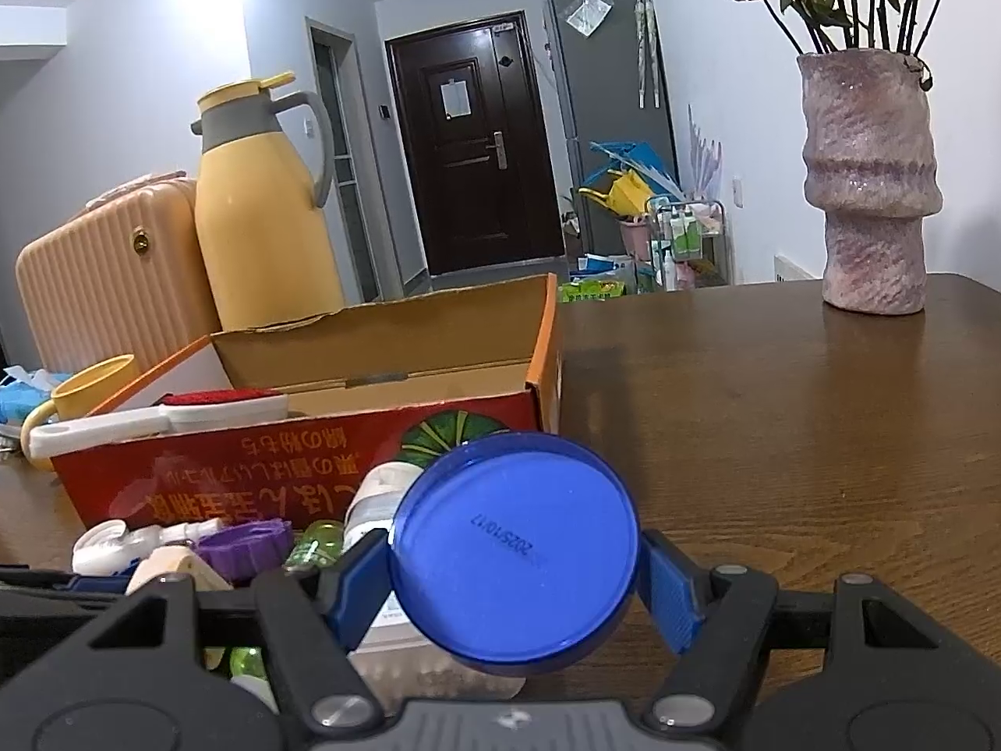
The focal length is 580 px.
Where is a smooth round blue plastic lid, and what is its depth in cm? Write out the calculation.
Location: (516, 540)
Edge pixels: (392, 549), (637, 556)
Size in pixels = sqrt((637 - 392)**2 + (556 - 549)**2) = 245 px
Actual size ~ 5.7 cm
Distance from the camera = focal length * actual size / size in pixels = 580 * 5.7 / 245 = 13.5 cm
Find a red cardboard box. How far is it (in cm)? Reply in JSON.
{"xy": [408, 377], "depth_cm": 48.0}
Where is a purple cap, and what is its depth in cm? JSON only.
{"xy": [239, 554], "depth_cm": 25.1}
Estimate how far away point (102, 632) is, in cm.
6.4
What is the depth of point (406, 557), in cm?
13.0
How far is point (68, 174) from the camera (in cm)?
254.3
